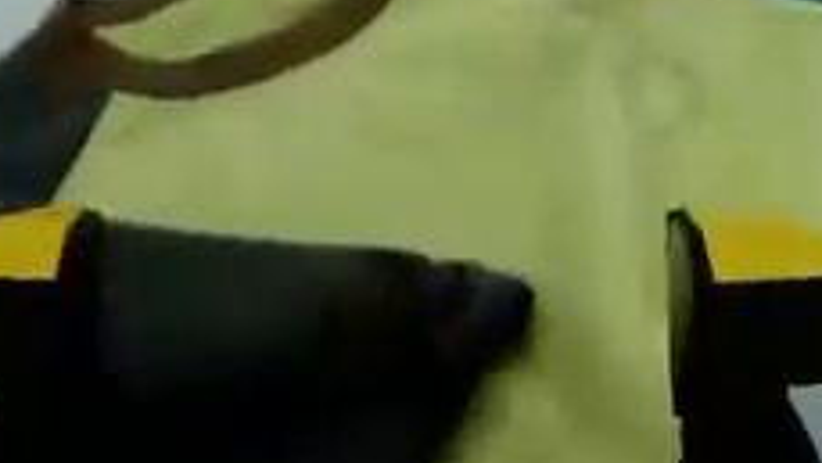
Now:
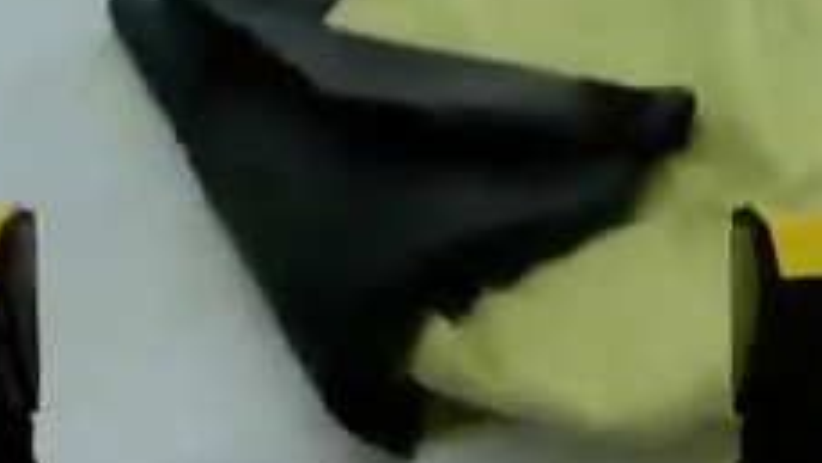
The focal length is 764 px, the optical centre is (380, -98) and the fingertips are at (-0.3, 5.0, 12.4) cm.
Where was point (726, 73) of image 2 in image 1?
[585, 216]
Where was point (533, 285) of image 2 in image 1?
out of view
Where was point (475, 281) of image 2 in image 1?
out of view
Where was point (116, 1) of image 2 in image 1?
out of view
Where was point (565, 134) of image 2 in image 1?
[333, 372]
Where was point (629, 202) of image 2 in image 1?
out of view
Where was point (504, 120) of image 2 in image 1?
[244, 369]
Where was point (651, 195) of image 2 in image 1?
[470, 444]
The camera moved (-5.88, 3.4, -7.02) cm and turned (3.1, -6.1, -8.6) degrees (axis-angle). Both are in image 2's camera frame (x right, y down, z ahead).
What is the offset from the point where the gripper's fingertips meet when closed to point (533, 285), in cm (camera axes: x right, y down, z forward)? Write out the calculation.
Match in image 1: out of view, so can't triangulate
Depth by eye ≈ 15.2 cm
Right of the camera ≈ 3.4 cm
Down from the camera ≈ 8.5 cm
Offset = (right, down, depth) - fingertips = (3.4, 8.5, 15.2) - (-0.3, 5.0, 12.4) = (3.7, 3.5, 2.8) cm
Would closing now pinch that exact spot? no
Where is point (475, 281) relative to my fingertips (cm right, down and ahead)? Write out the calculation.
Match in image 1: out of view, so can't triangulate
Depth by eye ≈ 15.1 cm
Right of the camera ≈ 2.1 cm
Down from the camera ≈ 8.3 cm
Offset = (right, down, depth) - fingertips = (2.1, 8.3, 15.1) - (-0.3, 5.0, 12.4) = (2.4, 3.3, 2.7) cm
Would closing now pinch that exact spot? no
